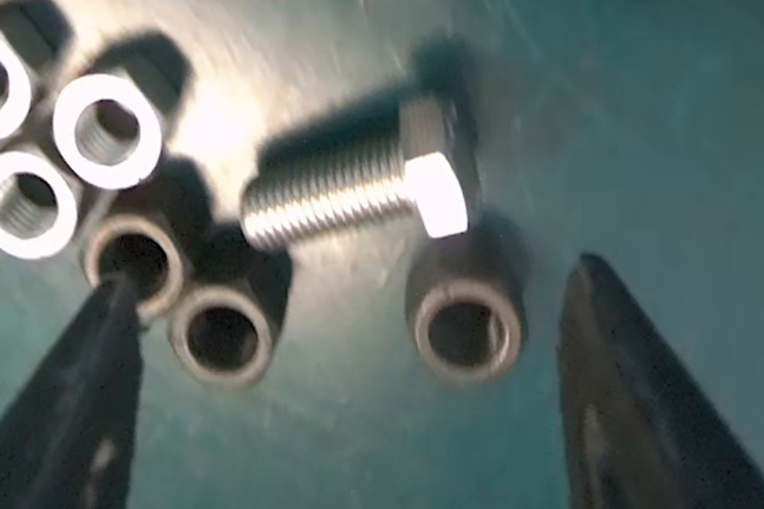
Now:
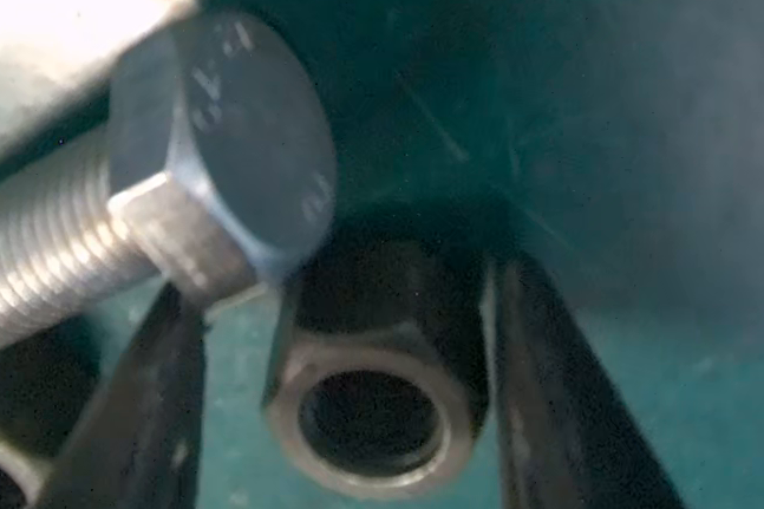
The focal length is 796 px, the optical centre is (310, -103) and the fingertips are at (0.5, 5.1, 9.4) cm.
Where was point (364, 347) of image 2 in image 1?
[479, 288]
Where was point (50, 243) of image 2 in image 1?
[342, 189]
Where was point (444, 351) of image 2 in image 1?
[512, 300]
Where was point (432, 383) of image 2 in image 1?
[507, 316]
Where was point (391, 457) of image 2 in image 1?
[469, 359]
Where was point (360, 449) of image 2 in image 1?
[452, 351]
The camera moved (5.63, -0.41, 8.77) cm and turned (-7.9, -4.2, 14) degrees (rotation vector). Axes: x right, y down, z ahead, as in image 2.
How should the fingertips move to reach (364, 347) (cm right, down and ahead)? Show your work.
Same point in image 1: (479, 288)
Lens distortion: small
Without the rotation = (479, 288) rotated by (7.9, 4.2, -14) degrees = (605, 111)
Shift in x = 605 - 364 = 241 px
Pixels from centre = 605 - 310 = 295 px
Depth = (focal length * move right - pixels from centre * move ahead) / shift = (796 * 5.63 - 295 * 8.77) / 241 = (4481.48 - 2587.15) / 241 = 1894.33 / 241 = 7.9 cm
Right of the camera: about 0.5 cm
Down from the camera: about 4.1 cm
From the fingertips = (right, down, depth) - fingertips = (0.5, 4.1, 7.9) - (0.5, 5.1, 9.4) = (0.0, -1.0, -1.5) cm
Between the fingers? maybe
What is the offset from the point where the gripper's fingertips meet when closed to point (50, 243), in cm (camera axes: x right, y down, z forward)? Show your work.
Same point in image 1: (342, 189)
Lens distortion: small
Without the rotation = (342, 189) rotated by (7.9, 4.2, -14) degrees = (453, 50)
Shift in x = 453 - 50 = 403 px
Pixels from centre = 453 - 310 = 143 px
Depth = (focal length * move right - pixels from centre * move ahead) / shift = (796 * 5.63 - 143 * 8.77) / 403 = (4481.48 - 1254.11) / 403 = 3227.37 / 403 = 8.0 cm
Right of the camera: about -2.6 cm
Down from the camera: about 3.3 cm
From the fingertips = (right, down, depth) - fingertips = (-2.6, 3.3, 8.0) - (0.5, 5.1, 9.4) = (-3.1, -1.8, -1.4) cm
Between the fingers? no
